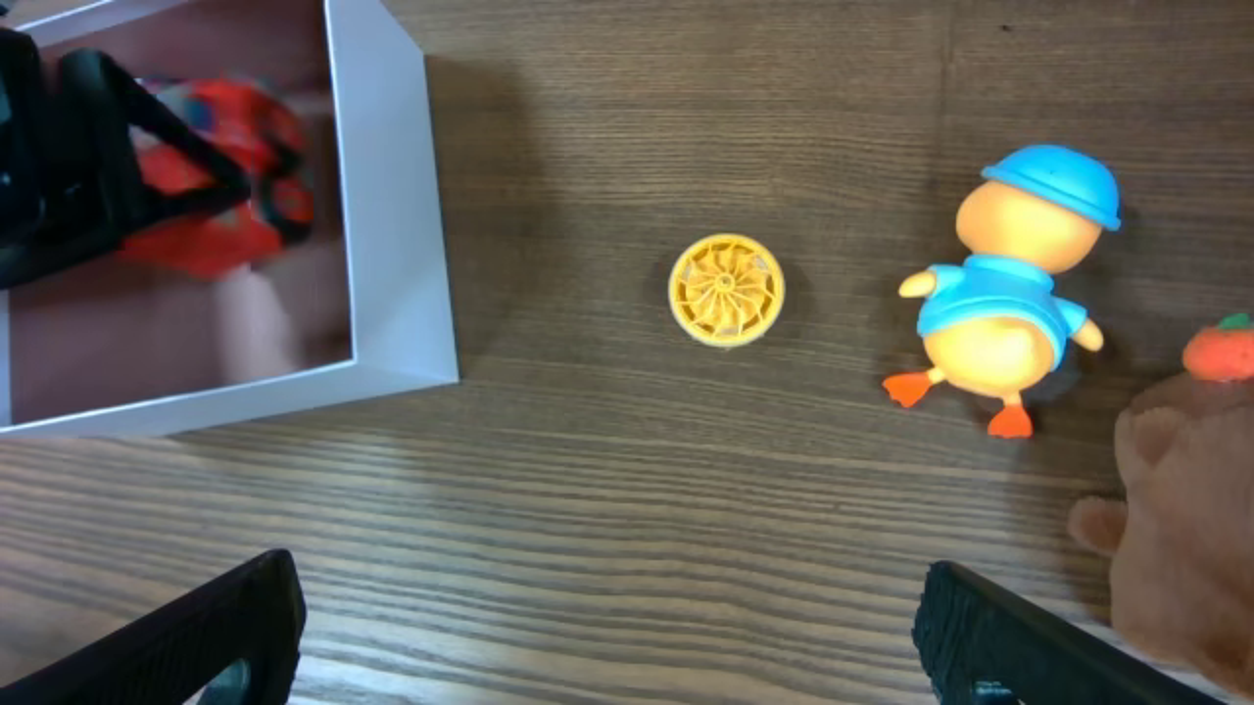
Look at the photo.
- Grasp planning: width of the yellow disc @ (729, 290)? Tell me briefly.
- In reality, the yellow disc @ (729, 290) is 52 millimetres wide.
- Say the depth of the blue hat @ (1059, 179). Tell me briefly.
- The blue hat @ (1059, 179) has a depth from the camera of 242 millimetres.
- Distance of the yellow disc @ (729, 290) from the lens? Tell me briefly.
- The distance between the lens and the yellow disc @ (729, 290) is 285 millimetres.
